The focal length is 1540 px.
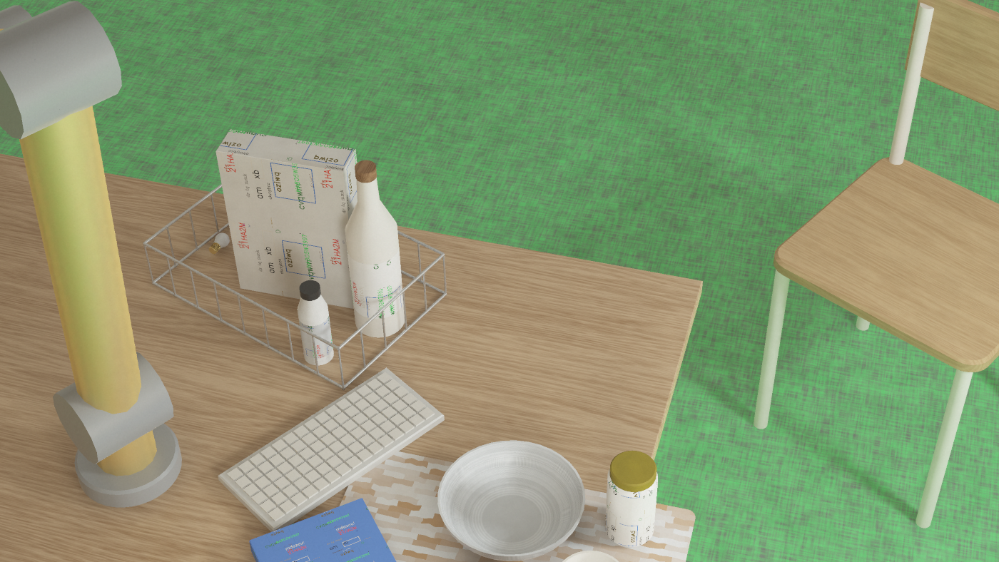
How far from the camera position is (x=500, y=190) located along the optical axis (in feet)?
12.19

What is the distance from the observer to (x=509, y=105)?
396.5 cm

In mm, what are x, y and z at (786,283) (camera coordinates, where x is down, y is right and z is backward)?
(5, 535, -2870)

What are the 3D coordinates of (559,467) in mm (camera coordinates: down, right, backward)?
(254, 81, -2098)

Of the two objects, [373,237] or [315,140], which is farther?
[315,140]

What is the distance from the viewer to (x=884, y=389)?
3.22m

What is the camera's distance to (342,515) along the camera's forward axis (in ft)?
6.75

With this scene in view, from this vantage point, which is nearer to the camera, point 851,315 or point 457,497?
point 457,497

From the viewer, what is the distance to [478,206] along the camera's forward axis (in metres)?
3.67

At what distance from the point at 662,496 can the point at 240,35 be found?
1.92 meters

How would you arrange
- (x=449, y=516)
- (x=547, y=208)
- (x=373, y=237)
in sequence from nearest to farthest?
1. (x=449, y=516)
2. (x=373, y=237)
3. (x=547, y=208)

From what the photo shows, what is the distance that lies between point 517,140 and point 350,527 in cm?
195.2

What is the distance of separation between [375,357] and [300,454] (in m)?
0.22

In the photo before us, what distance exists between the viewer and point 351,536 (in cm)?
203.3

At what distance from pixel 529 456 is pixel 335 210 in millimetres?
464

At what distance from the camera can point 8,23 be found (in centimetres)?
195.6

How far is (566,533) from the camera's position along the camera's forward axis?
2026mm

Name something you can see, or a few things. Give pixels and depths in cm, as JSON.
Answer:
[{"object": "box", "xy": [289, 212], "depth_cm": 228.0}, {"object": "bottle", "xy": [374, 257], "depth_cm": 222.7}]
